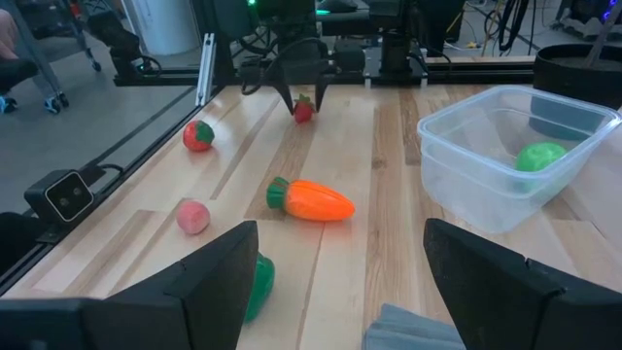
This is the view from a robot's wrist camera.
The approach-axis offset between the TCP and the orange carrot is 19.0 centimeters.
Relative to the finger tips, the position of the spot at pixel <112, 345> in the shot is lower.
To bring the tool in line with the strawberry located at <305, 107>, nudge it left.
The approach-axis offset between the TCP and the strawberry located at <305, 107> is 42.1 centimeters.
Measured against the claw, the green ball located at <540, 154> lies right.
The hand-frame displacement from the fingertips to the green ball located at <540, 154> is 22.4 centimeters to the right, 3.6 centimeters down and 21.5 centimeters forward.
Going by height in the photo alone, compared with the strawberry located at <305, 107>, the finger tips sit lower.
